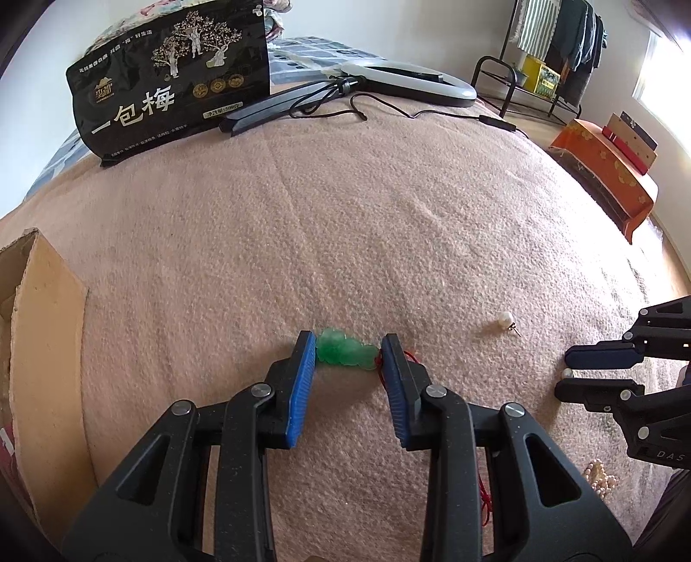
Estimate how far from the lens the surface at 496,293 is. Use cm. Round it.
14 cm
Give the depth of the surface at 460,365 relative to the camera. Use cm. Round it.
12 cm
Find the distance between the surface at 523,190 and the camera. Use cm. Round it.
22 cm
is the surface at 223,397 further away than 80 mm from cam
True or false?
True
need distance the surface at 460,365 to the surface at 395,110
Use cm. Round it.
30 cm
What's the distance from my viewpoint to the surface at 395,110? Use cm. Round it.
29 cm
